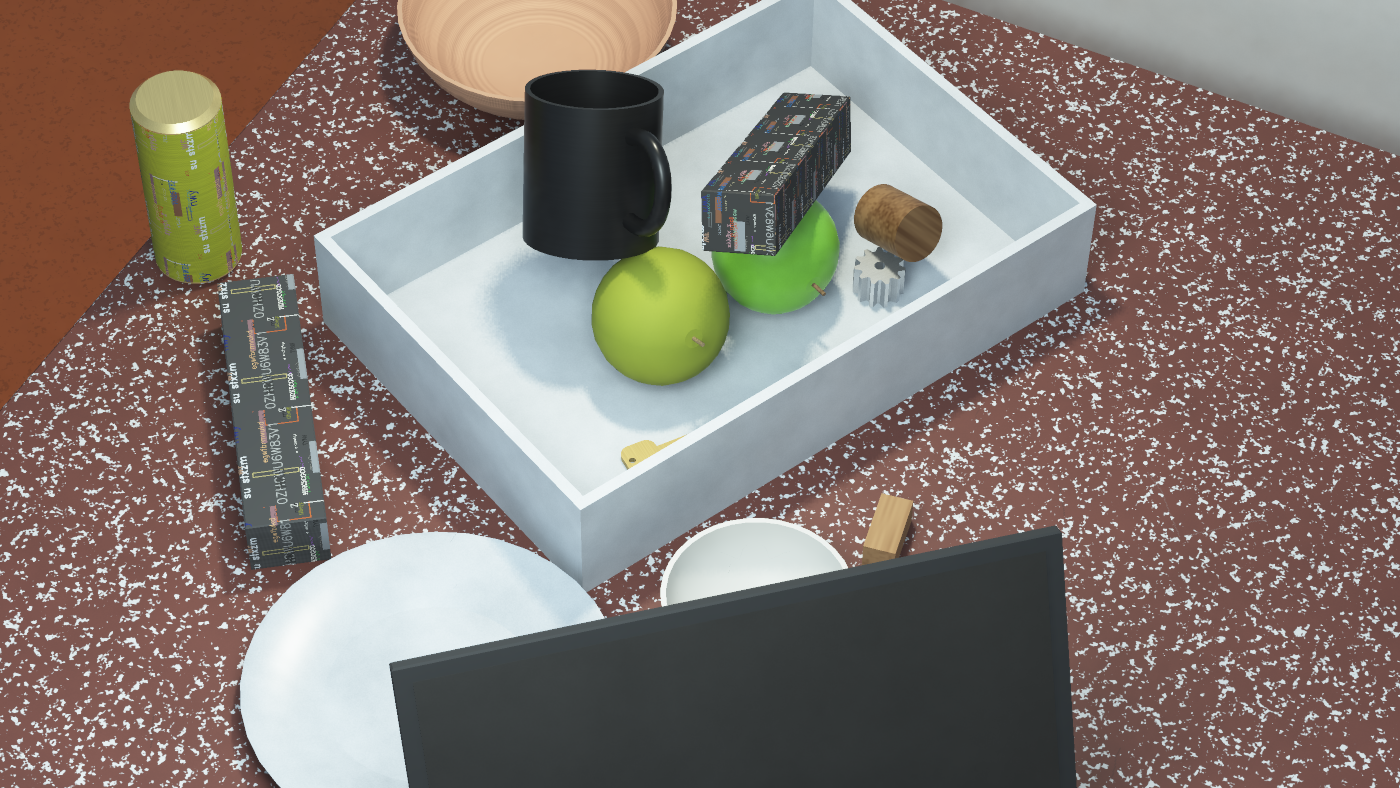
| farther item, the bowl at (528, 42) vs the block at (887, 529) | The bowl. |
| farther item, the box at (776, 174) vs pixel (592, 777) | The box at (776, 174). |
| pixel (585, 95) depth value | 1.9m. |
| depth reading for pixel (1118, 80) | 2.1m. |
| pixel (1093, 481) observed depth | 1.8m. |
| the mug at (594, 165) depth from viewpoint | 1.8m. |
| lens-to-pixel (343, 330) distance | 1.9m. |
